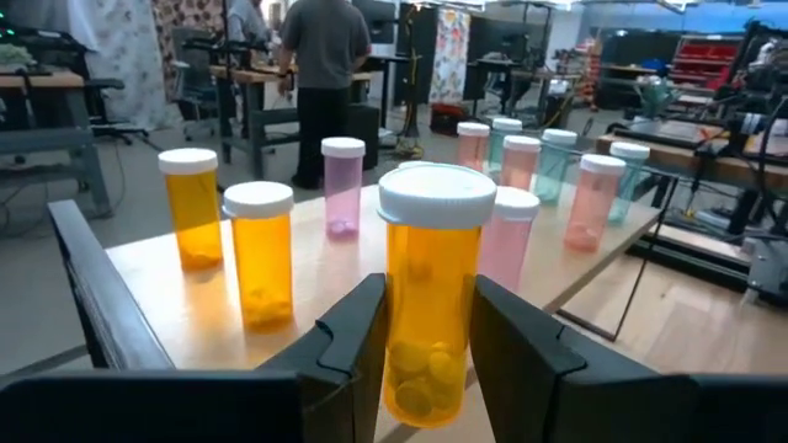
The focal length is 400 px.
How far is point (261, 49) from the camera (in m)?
3.106
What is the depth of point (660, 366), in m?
0.379
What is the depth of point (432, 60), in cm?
515.9
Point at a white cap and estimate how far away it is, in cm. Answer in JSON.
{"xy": [436, 196], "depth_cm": 8.3}
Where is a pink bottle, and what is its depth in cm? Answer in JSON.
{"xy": [603, 167], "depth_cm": 24.3}
